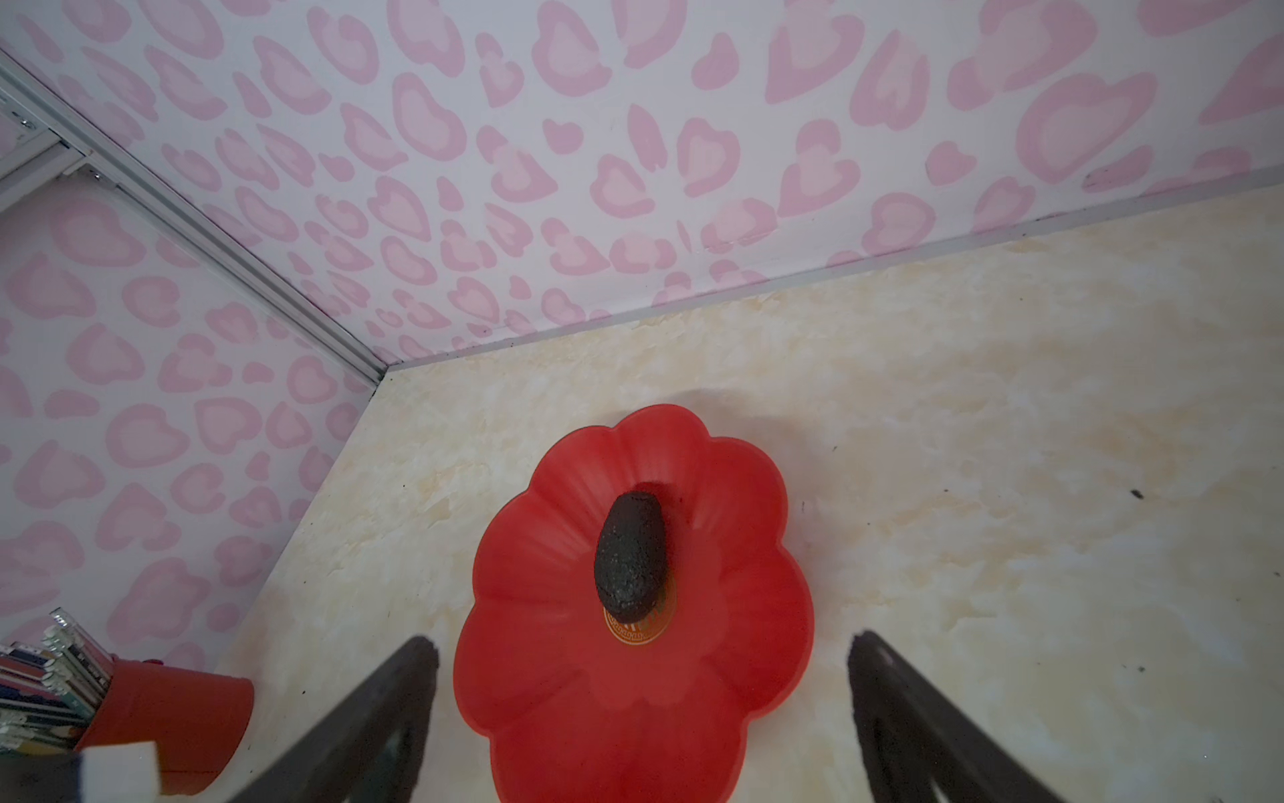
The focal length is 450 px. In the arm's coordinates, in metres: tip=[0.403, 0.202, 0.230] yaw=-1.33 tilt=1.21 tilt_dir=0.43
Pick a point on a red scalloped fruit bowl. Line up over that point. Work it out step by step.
Red scalloped fruit bowl: at (604, 717)
Where the gripper would land: (814, 749)
Gap right in the image ~ -0.129 m
Gap up in the image ~ 0.021 m
Image right, in the arm's axes = (cos(yaw), sin(yaw)) = (cos(-1.33), sin(-1.33)) = (0.238, -0.971)
Image up, in the arm's axes = (-sin(yaw), cos(yaw)) = (0.971, 0.238)
Move = gap right * image right + gap up * image up = -0.129 * (0.238, -0.971) + 0.021 * (0.971, 0.238) = (-0.010, 0.130) m
Target = tip + move = (0.403, 0.202) + (-0.010, 0.130) = (0.393, 0.332) m
Distance to move = sqrt((-0.010)**2 + 0.130**2) = 0.130 m
Lined up to begin with (within 0.02 m)? 0.130 >= 0.02, so no
